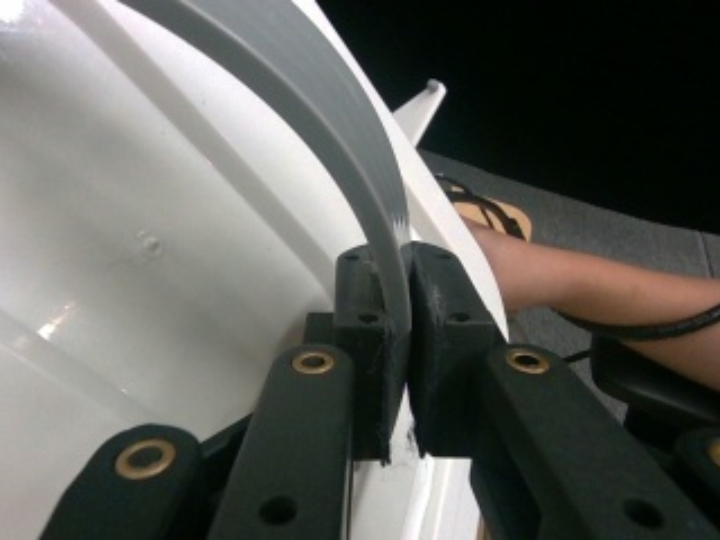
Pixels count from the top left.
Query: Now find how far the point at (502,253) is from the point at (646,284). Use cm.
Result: 10.8cm
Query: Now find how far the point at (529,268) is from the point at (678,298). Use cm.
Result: 10.9cm
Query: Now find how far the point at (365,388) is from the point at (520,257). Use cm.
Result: 29.6cm
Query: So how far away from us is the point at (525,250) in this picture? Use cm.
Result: I'd estimate 35.4cm.
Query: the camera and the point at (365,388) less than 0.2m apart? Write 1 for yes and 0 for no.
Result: 1
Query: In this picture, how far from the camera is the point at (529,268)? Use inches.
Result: Its depth is about 13.9in.
